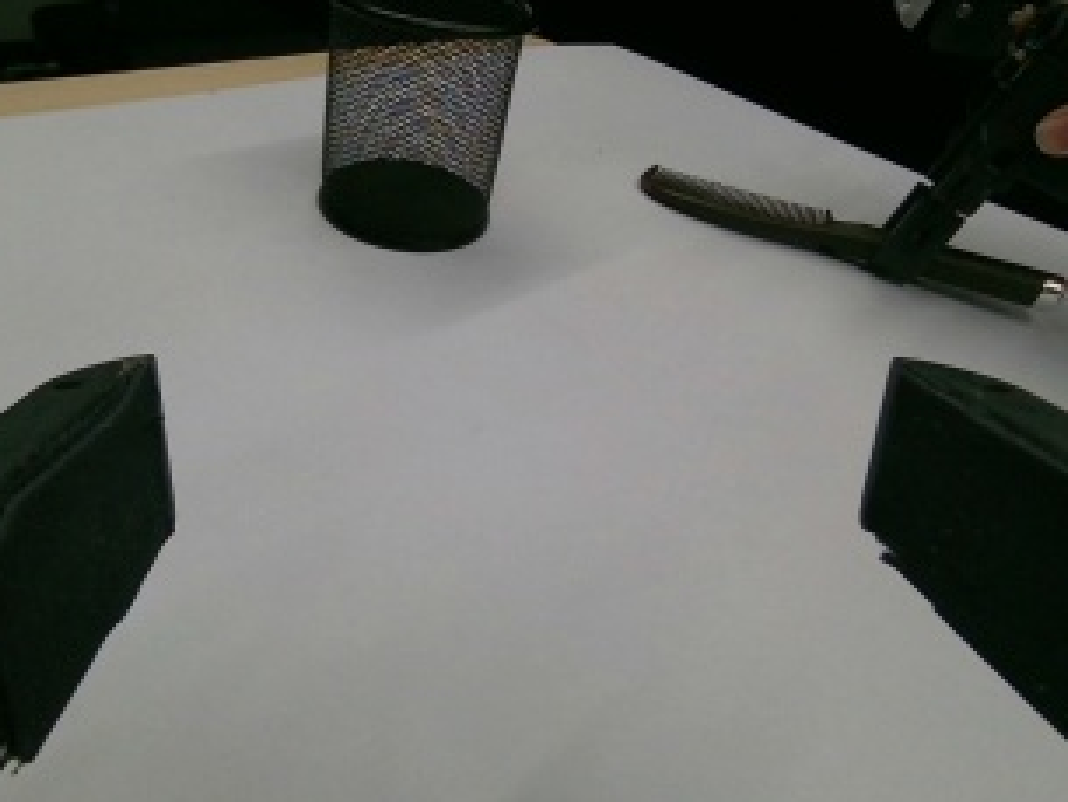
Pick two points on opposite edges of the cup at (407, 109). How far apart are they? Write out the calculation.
Actual size ≈ 7.5 cm
Edge pixels: (326, 107), (505, 112)
Size in the image = √((505 − 326)² + (112 − 107)²) = 179 px
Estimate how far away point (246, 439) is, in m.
0.238
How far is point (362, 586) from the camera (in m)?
0.204
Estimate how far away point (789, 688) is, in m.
0.201
